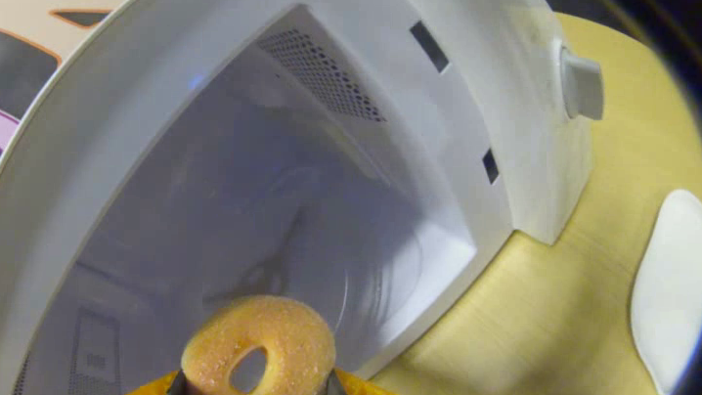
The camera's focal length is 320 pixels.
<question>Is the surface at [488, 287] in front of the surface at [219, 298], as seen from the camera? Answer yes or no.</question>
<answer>Yes.</answer>
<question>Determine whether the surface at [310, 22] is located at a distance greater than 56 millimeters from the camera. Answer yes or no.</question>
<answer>Yes.</answer>
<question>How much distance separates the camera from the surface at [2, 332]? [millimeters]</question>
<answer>43 millimeters or so.</answer>
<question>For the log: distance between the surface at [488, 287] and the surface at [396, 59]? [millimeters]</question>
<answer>About 189 millimeters.</answer>
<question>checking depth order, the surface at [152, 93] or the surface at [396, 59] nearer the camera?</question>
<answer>The surface at [152, 93], I think.</answer>
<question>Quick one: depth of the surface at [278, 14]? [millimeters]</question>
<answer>66 millimeters, roughly.</answer>
